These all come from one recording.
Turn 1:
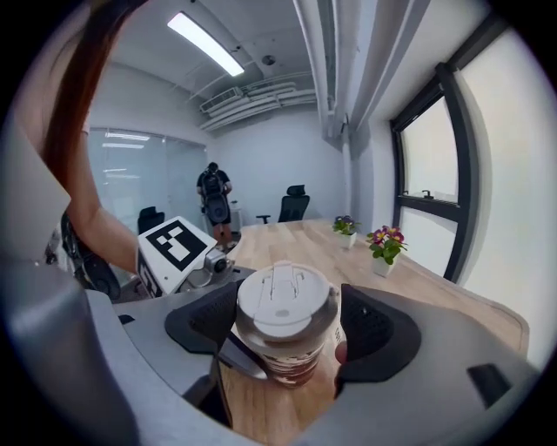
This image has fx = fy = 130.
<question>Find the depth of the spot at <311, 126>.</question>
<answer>2.29 meters</answer>
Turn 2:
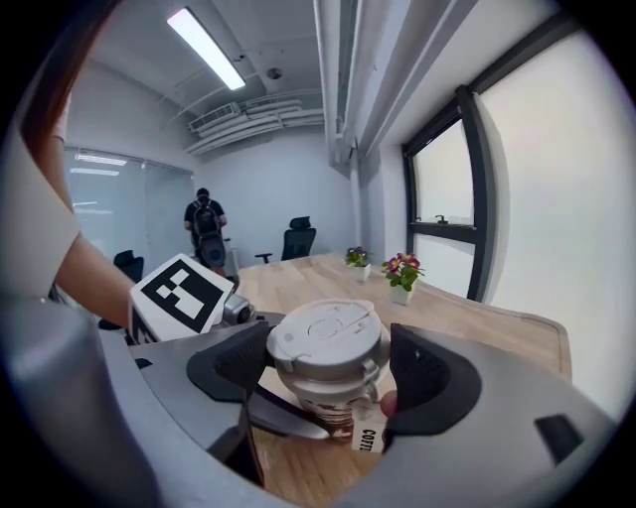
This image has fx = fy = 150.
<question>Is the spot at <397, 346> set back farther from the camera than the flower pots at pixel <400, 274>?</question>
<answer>no</answer>
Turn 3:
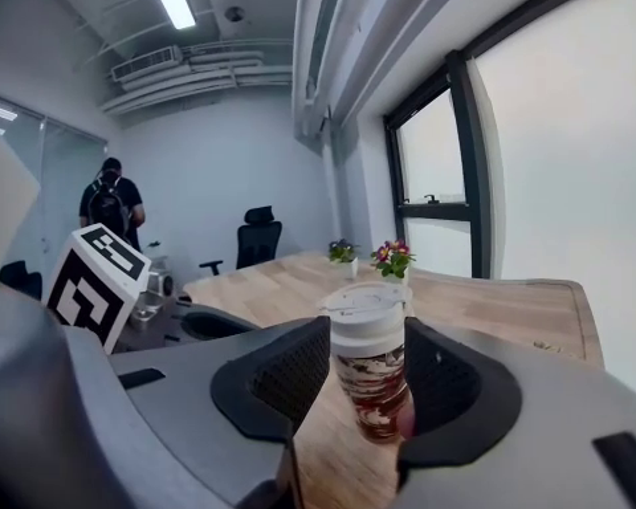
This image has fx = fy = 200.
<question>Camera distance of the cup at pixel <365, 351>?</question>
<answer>0.14 meters</answer>
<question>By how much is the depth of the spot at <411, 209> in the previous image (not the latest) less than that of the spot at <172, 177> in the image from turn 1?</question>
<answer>0.75 meters</answer>
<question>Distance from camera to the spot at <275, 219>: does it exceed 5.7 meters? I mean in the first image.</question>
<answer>no</answer>
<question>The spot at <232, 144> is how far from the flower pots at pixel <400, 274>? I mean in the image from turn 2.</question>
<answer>3.72 meters</answer>
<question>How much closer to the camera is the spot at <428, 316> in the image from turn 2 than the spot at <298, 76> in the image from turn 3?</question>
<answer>0.80 meters</answer>
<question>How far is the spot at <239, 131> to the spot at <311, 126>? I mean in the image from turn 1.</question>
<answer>1.70 meters</answer>
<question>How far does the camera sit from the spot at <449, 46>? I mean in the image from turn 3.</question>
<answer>0.53 meters</answer>
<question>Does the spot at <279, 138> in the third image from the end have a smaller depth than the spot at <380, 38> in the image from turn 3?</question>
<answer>no</answer>
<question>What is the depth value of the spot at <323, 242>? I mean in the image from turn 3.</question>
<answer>2.87 meters</answer>
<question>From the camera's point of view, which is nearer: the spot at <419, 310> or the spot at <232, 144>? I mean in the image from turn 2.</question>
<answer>the spot at <419, 310></answer>
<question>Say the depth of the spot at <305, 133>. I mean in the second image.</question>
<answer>2.35 meters</answer>
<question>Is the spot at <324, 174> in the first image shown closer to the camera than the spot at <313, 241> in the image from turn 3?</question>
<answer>yes</answer>
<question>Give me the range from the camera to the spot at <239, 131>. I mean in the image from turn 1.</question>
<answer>2.72 meters</answer>
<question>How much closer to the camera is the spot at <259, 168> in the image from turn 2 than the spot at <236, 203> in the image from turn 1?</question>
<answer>0.55 meters</answer>
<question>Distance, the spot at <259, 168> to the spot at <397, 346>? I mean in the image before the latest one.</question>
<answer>3.22 meters</answer>
